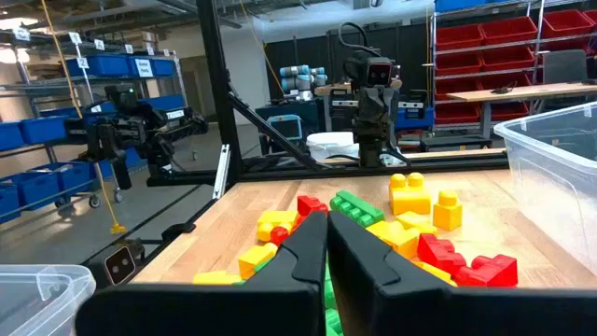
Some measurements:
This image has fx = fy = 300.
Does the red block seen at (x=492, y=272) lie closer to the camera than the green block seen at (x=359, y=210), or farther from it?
closer
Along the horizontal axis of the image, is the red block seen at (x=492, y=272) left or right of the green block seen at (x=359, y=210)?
right
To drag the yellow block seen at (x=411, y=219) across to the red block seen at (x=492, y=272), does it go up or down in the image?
down
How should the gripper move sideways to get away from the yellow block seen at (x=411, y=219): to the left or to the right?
left
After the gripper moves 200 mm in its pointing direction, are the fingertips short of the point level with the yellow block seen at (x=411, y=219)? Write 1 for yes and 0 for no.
1
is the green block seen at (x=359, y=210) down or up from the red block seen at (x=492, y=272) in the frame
up
